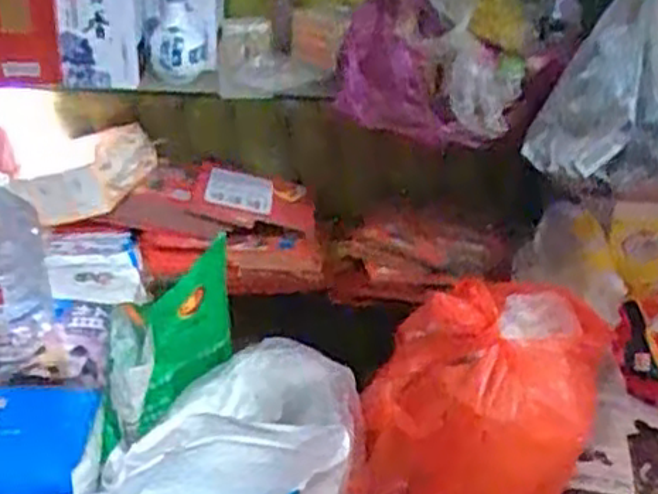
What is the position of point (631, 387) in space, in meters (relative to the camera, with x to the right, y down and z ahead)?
(0.505, 0.234, 1.513)

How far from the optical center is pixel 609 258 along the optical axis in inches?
61.19

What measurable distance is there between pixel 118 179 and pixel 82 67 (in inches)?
9.52

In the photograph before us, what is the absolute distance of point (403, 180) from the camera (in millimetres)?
1614

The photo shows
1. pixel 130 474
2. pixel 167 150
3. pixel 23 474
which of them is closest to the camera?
pixel 130 474

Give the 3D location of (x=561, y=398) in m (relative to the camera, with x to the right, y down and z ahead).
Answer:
(0.321, 0.209, 1.252)

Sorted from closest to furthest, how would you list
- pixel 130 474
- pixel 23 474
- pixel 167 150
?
1. pixel 130 474
2. pixel 23 474
3. pixel 167 150

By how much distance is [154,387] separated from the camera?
1384mm

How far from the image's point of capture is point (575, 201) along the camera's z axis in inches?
59.47

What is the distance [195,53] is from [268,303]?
1.600ft

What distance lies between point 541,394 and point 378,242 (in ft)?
1.732

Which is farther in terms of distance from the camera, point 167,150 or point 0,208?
point 167,150

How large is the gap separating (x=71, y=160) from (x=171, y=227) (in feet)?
1.140

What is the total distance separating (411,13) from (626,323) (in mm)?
673

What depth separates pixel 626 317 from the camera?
1581 mm

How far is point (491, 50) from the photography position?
1504 mm

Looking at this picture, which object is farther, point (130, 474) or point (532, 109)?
point (532, 109)

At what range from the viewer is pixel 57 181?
182.7cm

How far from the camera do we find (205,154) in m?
1.861

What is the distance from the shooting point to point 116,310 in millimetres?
1429

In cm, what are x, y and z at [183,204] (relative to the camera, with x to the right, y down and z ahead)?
(-28.7, -8.4, 176.5)

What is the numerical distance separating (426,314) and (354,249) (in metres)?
0.407
